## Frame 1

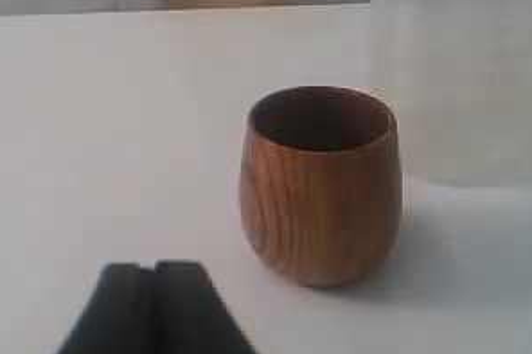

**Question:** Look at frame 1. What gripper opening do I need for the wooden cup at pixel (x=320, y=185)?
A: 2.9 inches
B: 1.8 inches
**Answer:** A

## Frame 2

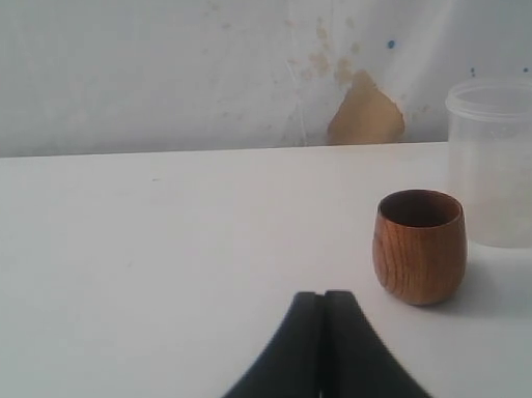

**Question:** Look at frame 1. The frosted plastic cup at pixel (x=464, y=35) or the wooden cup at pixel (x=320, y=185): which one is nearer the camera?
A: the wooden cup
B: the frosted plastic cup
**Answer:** A

